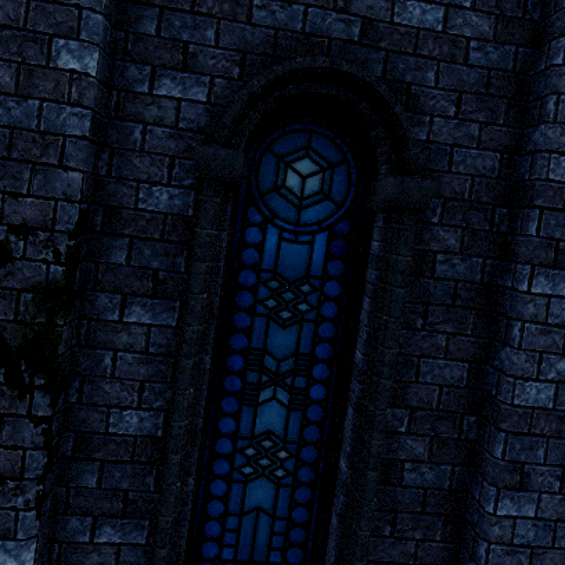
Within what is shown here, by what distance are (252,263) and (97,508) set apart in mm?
1954

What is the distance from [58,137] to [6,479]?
6.71 feet

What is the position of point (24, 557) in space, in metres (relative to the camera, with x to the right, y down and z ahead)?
(-1.55, 1.63, 2.89)

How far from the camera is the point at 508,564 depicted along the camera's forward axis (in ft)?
10.3

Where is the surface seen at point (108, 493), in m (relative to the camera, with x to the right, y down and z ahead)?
(-1.16, 1.39, 3.16)

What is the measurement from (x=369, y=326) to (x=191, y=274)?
4.09ft

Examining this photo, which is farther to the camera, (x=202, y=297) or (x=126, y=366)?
(x=126, y=366)

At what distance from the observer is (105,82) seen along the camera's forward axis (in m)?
2.70

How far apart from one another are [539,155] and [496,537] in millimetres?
2540

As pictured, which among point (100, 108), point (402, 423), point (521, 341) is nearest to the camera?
point (100, 108)

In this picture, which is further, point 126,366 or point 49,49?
point 126,366

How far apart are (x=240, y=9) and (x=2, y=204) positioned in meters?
1.91

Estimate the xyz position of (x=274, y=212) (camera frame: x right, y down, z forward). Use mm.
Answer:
(-59, -561, 3405)

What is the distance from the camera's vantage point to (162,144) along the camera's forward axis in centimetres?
284

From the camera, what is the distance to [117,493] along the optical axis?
10.4 feet

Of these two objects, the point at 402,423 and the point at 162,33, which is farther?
the point at 402,423

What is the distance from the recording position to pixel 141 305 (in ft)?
9.81

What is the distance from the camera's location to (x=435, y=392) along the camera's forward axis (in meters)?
3.24

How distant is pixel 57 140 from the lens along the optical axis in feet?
8.28

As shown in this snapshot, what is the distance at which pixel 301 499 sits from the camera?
3.77 metres

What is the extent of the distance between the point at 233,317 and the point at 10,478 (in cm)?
167

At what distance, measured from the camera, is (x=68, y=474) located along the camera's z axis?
312cm

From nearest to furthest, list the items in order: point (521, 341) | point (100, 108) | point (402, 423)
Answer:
point (100, 108)
point (521, 341)
point (402, 423)
